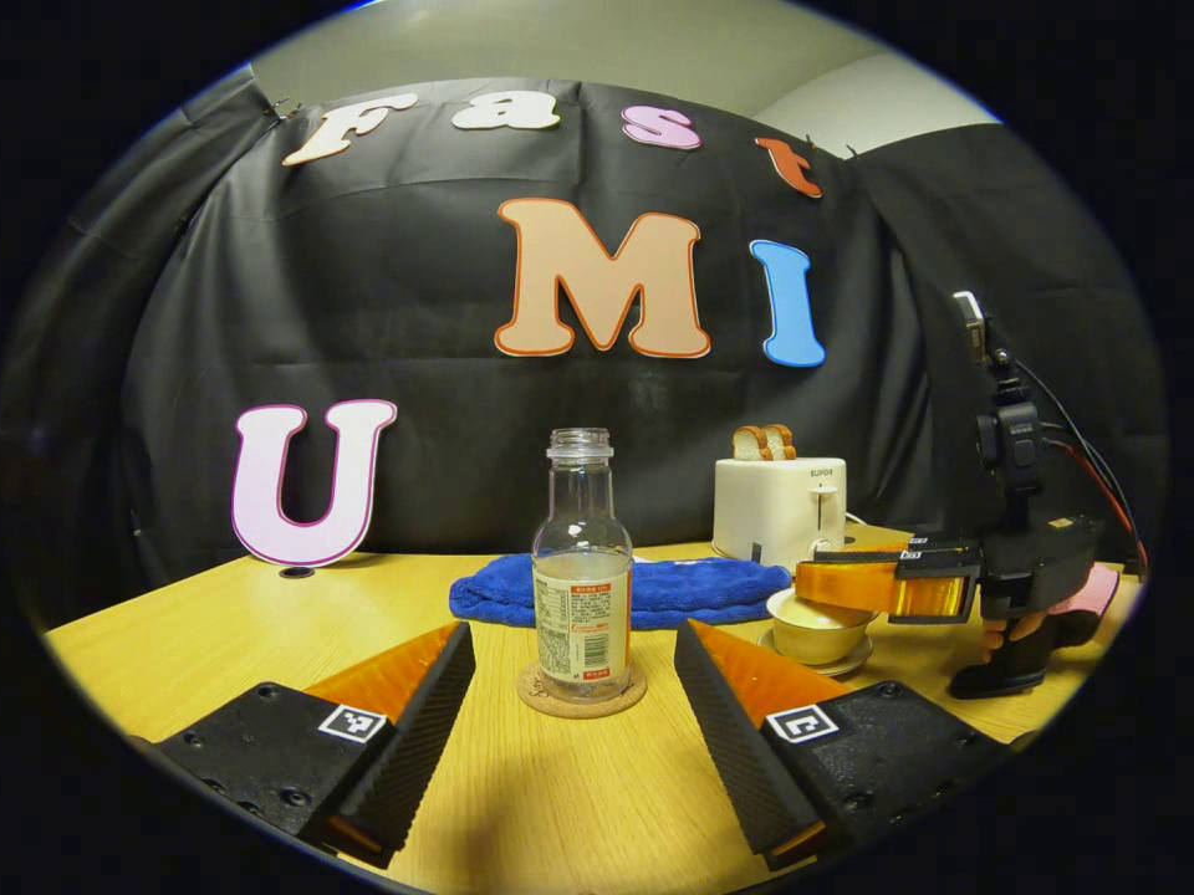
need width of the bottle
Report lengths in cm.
5.1cm wide.
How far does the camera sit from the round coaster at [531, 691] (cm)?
Approximately 20.7cm.
